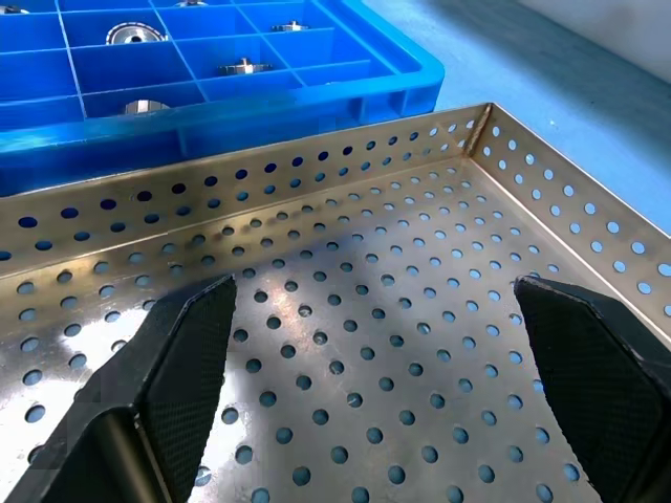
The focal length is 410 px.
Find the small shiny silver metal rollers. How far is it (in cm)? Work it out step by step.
Position in the image: (133, 34)
Edges: (109, 34), (158, 30)
Apparent size = √((158 − 109)² + (34 − 30)²) = 49 px
True size ≈ 3.0 cm
Depth = focal length × true size / apparent size = 410 × 3.0 / 49 = 25.1 cm
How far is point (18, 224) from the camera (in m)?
0.159
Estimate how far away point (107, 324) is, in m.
0.165
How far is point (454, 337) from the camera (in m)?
0.182
